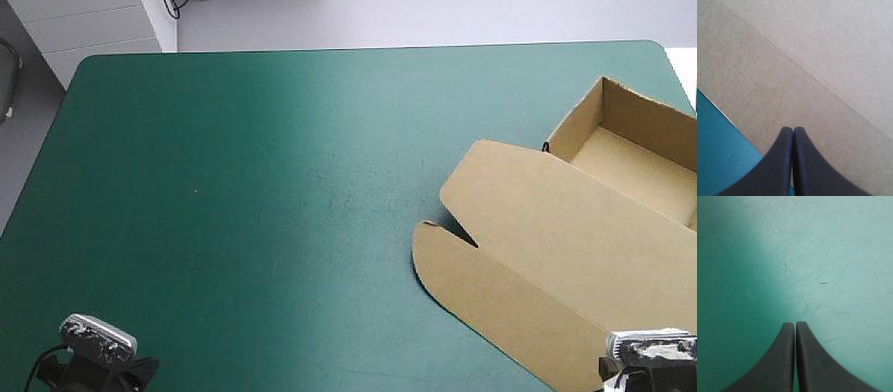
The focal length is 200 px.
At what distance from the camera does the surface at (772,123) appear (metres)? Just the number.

0.217

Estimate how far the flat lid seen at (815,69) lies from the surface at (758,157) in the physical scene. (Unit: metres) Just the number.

0.114

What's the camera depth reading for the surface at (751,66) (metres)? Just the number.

0.234

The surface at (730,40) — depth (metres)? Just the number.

0.243

